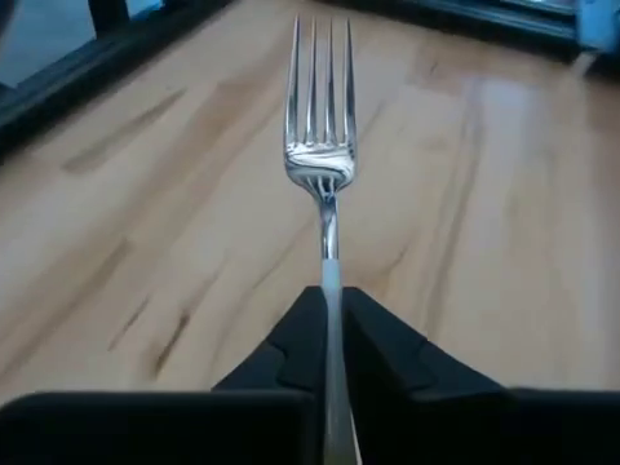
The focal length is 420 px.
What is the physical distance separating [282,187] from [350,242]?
0.177 feet

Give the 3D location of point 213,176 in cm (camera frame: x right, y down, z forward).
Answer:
(-5.6, -3.3, 24.3)

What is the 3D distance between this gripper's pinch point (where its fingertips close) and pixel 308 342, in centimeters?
3.7

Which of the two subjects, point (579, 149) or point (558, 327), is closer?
point (558, 327)

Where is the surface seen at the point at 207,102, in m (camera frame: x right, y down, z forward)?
(-0.072, -0.091, 0.292)

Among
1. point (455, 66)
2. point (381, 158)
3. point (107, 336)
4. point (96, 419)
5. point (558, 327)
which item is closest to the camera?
point (96, 419)

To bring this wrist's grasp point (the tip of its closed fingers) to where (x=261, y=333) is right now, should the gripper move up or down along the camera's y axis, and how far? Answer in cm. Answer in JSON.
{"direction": "down", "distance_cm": 2.4}

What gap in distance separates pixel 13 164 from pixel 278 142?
157 millimetres

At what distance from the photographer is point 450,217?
0.237 m

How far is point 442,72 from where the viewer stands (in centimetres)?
34.4

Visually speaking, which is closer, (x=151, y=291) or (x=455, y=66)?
(x=151, y=291)

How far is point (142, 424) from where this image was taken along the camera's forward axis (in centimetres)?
3.5

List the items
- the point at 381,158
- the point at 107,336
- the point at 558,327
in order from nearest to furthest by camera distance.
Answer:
1. the point at 107,336
2. the point at 558,327
3. the point at 381,158

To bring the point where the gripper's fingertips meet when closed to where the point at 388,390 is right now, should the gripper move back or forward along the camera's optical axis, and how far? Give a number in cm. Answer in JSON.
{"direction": "back", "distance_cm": 4.5}

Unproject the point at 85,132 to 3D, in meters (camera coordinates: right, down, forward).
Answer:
(-0.142, -0.064, 0.260)

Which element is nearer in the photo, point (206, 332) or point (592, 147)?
point (206, 332)

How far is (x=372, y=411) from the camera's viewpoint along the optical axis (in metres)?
0.074

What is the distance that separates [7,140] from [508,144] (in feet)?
1.041

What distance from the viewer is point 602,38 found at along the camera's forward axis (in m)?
0.345

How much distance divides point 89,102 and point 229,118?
97 millimetres

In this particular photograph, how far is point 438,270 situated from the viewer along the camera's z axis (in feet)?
0.696

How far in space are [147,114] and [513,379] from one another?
261mm

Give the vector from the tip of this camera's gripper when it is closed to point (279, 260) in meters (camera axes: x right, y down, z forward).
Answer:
(-0.022, -0.006, 0.098)

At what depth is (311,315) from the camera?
0.087m

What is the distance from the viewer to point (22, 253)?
0.197 meters

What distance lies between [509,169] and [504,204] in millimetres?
34

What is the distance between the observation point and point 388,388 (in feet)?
0.212
